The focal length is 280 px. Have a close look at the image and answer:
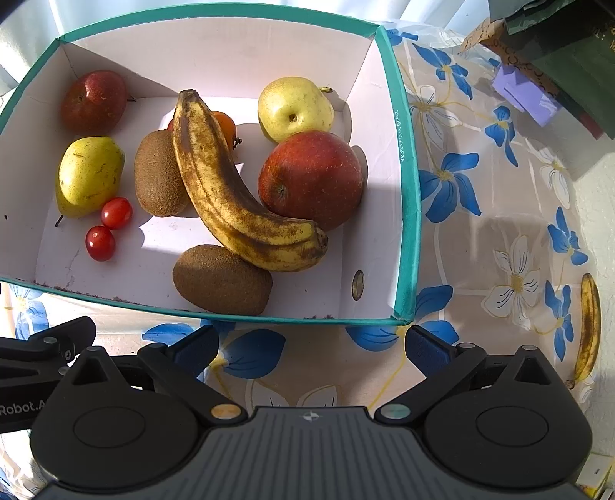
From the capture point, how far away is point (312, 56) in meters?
0.19

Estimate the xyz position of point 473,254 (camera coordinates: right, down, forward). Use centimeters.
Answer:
(15.8, -0.5, 24.5)

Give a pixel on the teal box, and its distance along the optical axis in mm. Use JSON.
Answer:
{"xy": [404, 161], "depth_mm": 133}

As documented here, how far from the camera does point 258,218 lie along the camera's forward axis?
168 millimetres

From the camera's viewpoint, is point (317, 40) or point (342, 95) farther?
point (342, 95)

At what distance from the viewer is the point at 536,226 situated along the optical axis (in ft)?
0.90

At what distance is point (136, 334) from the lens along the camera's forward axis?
7.21 inches

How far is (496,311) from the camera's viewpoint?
0.779ft

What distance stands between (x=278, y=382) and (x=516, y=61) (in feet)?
1.29

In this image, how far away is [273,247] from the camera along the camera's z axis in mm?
162

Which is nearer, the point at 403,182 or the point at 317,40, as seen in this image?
the point at 403,182

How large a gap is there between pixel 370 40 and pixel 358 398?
273mm

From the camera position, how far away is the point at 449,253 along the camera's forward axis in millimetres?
240

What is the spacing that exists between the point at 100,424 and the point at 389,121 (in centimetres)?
18.3

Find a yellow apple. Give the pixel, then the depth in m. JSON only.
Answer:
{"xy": [294, 107], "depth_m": 0.186}

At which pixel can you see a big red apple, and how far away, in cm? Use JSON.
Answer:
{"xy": [311, 177], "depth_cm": 16.7}

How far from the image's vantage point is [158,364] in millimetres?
69

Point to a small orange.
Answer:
[227,123]

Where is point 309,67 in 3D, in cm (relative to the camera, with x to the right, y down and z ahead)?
(0.0, -15.9, 20.1)

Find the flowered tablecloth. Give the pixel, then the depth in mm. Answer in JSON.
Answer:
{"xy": [499, 192], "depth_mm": 272}

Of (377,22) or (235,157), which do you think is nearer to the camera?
(235,157)

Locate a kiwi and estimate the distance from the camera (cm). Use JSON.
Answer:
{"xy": [221, 279], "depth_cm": 17.1}

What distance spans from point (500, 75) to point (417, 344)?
33.9cm
